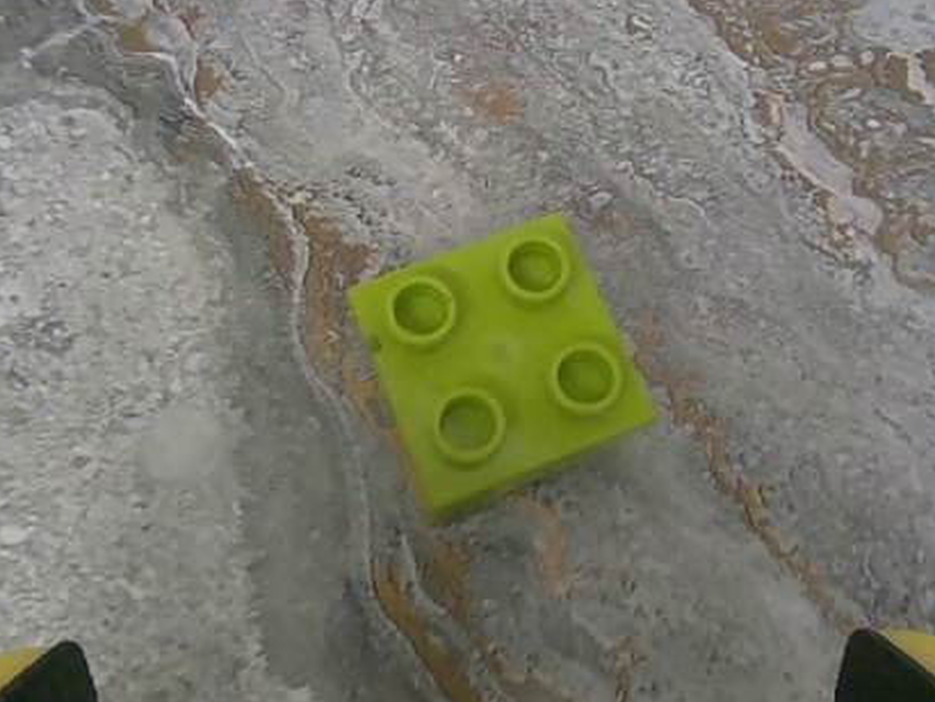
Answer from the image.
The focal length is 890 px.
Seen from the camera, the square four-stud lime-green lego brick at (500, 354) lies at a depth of 0.116 m.
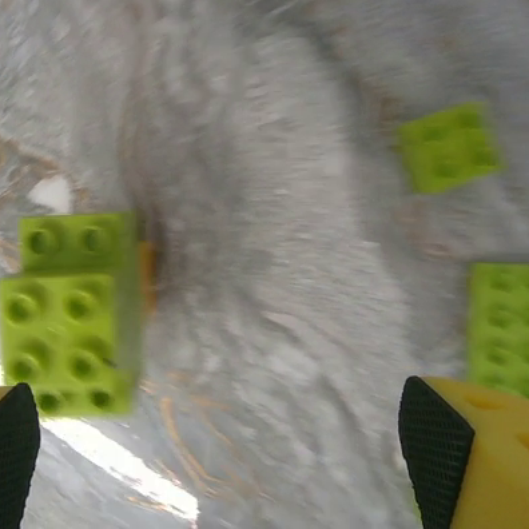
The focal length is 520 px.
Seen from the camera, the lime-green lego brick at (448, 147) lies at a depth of 0.215 m.
